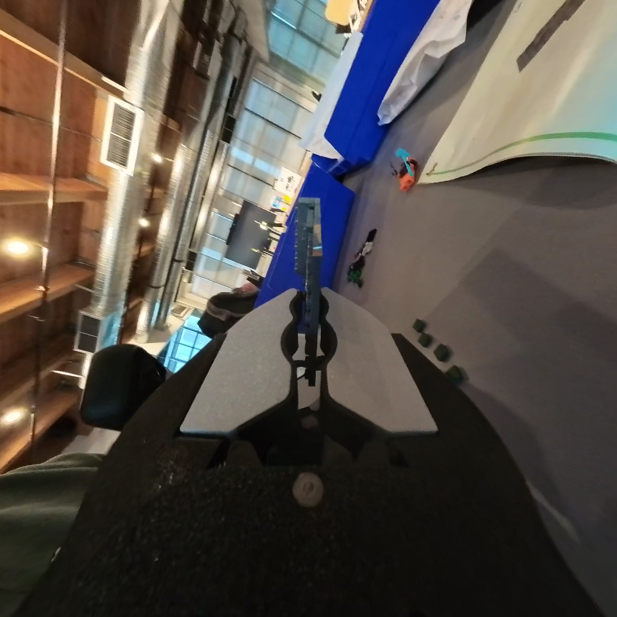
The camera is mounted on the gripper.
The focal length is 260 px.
> The surface at (130, 229) from the surface at (47, 91), distance?
1.48 m
> At what distance from the camera does the surface at (96, 130) appear?
3.39 m
> Is the distance from the camera to the surface at (130, 229) smaller than the distance from the camera to the surface at (47, 91)? (Y/N)
N
